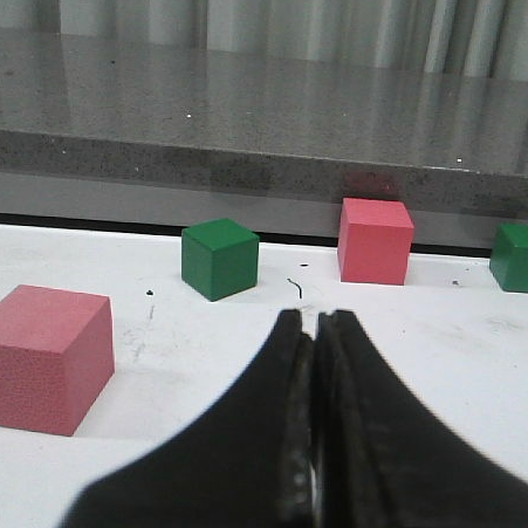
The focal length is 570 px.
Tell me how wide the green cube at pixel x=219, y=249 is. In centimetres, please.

6.3 centimetres

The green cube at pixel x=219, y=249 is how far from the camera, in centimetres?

46.2 centimetres

